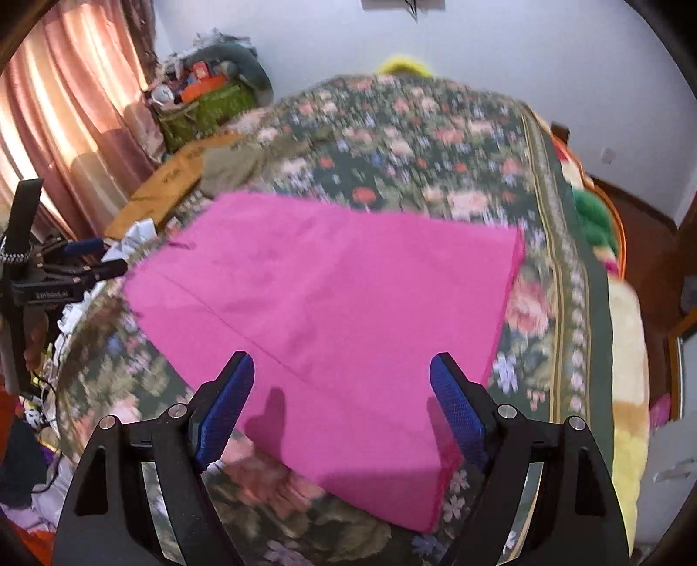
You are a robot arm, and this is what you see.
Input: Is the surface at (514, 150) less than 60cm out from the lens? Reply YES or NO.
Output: YES
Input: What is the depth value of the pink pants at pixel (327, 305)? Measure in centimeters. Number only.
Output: 18.8
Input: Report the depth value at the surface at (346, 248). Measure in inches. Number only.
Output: 8.9
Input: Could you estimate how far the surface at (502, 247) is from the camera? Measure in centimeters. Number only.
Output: 20.6
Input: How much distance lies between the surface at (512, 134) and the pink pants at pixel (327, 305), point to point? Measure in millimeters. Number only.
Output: 475
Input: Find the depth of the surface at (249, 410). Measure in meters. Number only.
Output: 0.132
